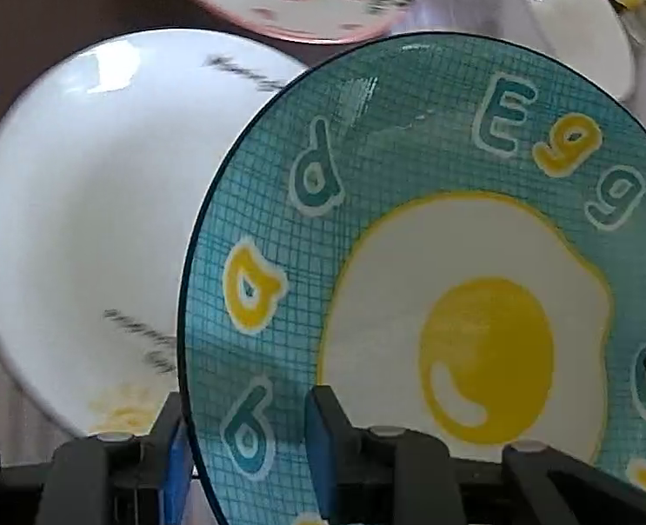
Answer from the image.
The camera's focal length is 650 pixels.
Operator: The spot at (x=545, y=333) is it farther from camera than the spot at (x=11, y=16)? Return JSON.
Robot: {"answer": false}
Operator: The spot at (x=209, y=142) is it farther from camera than the spot at (x=466, y=51)? Return JSON.
Robot: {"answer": true}
Operator: The spot at (x=90, y=255) is it farther from camera than the spot at (x=502, y=289)? Return JSON.
Robot: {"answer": true}
Operator: How far is the spot at (x=478, y=325) from me, looking through this camera in cm? Roughly is fine. Return JSON.
Robot: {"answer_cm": 21}
Operator: Using depth, how far is the spot at (x=502, y=289) from the spot at (x=466, y=51) in cm? Roughly is fine. Return JSON.
Robot: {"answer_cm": 8}
Operator: Estimate, in the real 3D scene, the distance from the spot at (x=11, y=16) to the spot at (x=478, y=325). In cm, please. Roughly is fine. Return JSON.
Robot: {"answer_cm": 28}
Operator: Find the distance between the spot at (x=209, y=142) and the spot at (x=545, y=333). In cm, please. Roughly is fine. Return JSON.
Robot: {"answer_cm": 19}
